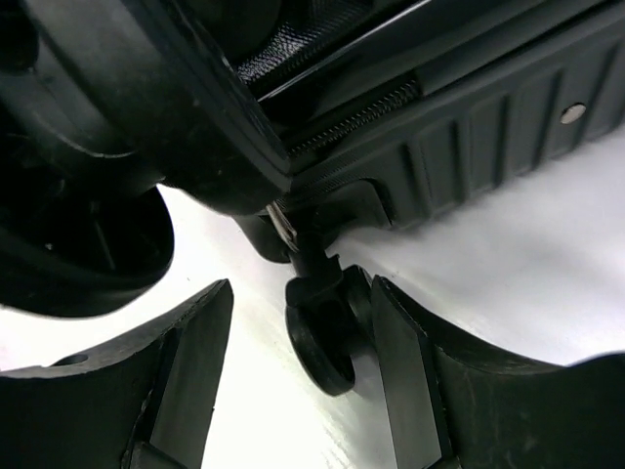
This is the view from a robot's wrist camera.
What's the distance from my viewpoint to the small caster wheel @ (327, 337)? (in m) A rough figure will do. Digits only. 0.18
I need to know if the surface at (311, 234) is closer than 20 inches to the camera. Yes
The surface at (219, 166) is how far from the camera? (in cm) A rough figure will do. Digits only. 6
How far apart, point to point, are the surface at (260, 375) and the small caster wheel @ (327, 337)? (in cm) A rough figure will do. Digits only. 6
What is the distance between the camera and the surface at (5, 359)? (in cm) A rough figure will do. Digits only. 31
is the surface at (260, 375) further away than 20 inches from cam No
